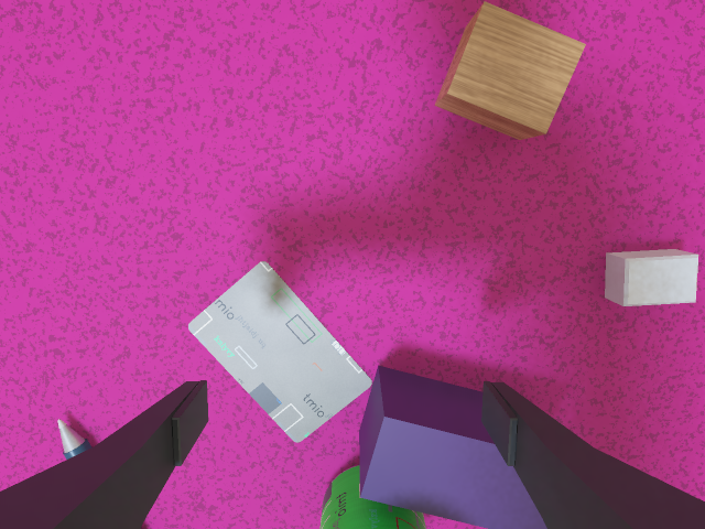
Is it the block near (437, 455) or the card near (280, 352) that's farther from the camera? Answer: card
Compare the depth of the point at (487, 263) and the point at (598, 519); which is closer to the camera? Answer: point at (598, 519)
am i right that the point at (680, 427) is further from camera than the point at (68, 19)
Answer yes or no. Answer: Yes.
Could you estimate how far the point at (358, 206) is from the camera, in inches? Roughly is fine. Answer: 9
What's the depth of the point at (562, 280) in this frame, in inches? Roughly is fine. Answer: 10
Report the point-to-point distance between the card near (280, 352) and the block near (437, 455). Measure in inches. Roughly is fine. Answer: 4
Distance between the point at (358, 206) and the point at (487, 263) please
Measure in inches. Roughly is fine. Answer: 3
